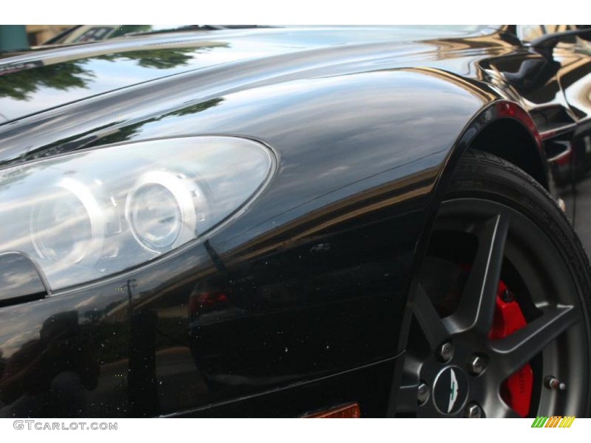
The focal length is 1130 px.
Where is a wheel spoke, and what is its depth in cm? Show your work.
Location: (483, 277)
Edge pixels: (470, 328), (499, 214)
Size in pixels = sqrt((499 - 470)^2 + (328 - 214)^2) = 118 px
Physical size: about 16.9 cm
Distance = focal length * physical size / size in pixels = 1130 * 16.9 / 118 = 161.8 cm
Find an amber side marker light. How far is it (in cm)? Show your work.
Location: (339, 412)
Edge pixels: (303, 416), (359, 410)
Size in pixels = sqrt((359 - 303)^2 + (416 - 410)^2) = 56 px
Physical size: about 6.8 cm
Distance = focal length * physical size / size in pixels = 1130 * 6.8 / 56 = 137.2 cm
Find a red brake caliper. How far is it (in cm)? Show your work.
Location: (501, 330)
Edge pixels: (501, 280), (522, 416)
Size in pixels = sqrt((522 - 501)^2 + (416 - 280)^2) = 138 px
Physical size: about 20.9 cm
Distance = focal length * physical size / size in pixels = 1130 * 20.9 / 138 = 171.1 cm
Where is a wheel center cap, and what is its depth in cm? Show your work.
Location: (450, 390)
Edge pixels: (447, 414), (453, 366)
Size in pixels = sqrt((453 - 447)^2 + (414 - 366)^2) = 48 px
Physical size: about 6.7 cm
Distance = focal length * physical size / size in pixels = 1130 * 6.7 / 48 = 157.7 cm
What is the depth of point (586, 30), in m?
2.25
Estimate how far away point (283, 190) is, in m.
1.35
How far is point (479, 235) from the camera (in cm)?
162.1
